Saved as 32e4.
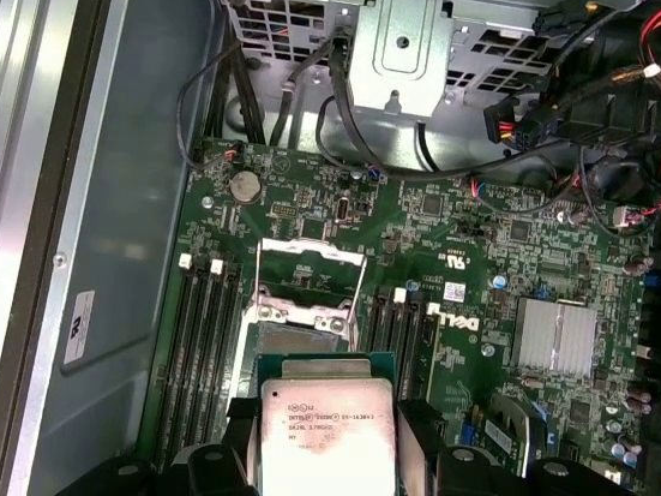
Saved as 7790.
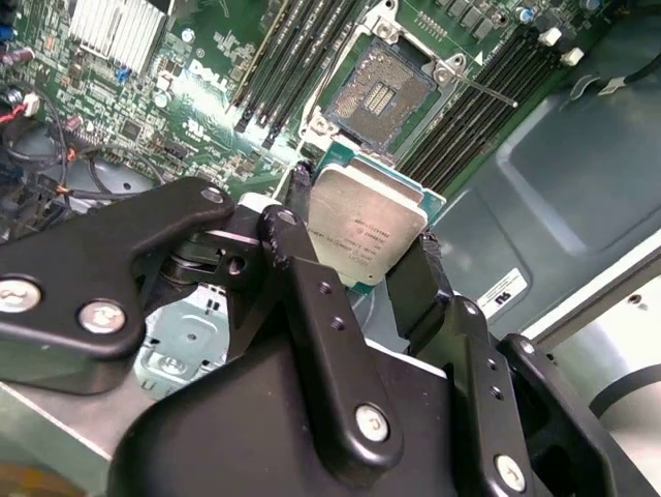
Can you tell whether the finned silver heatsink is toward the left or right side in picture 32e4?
right
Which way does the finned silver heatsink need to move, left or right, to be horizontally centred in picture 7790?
right
